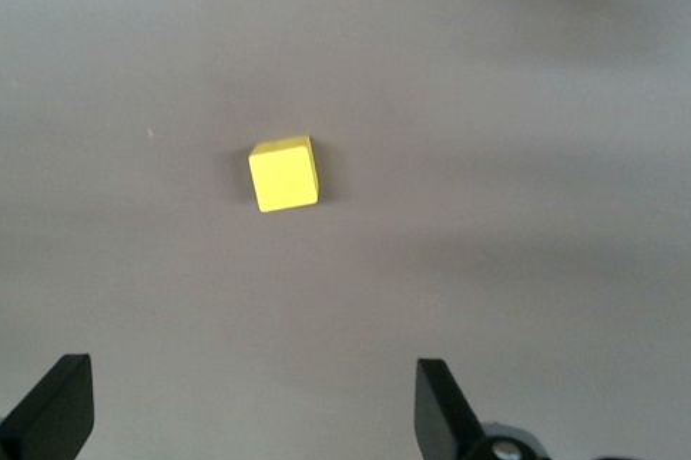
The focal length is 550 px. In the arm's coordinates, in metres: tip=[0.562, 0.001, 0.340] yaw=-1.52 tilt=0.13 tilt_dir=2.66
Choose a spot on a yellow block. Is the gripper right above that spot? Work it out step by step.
Yellow block: pixel (285, 174)
Going straight down, the gripper lands at: (301, 164)
Error right in the picture ≈ -0.013 m
Error up in the picture ≈ -0.009 m
Picture right, in the arm's axes = (cos(yaw), sin(yaw)) = (cos(-1.52), sin(-1.52)) = (0.051, -0.999)
Picture up, in the arm's axes = (-sin(yaw), cos(yaw)) = (0.999, 0.051)
Move = error right × picture right + error up × picture up = -0.013 × (0.051, -0.999) + (-0.009) × (0.999, 0.051) = (-0.010, 0.013) m
Goal = tip + move = (0.562, 0.001) + (-0.010, 0.013) = (0.552, 0.014) m
Length of the move = √((-0.010)² + 0.013²) = 0.016 m
Lined up (within 0.02 m)? 0.016 < 0.02, so yes
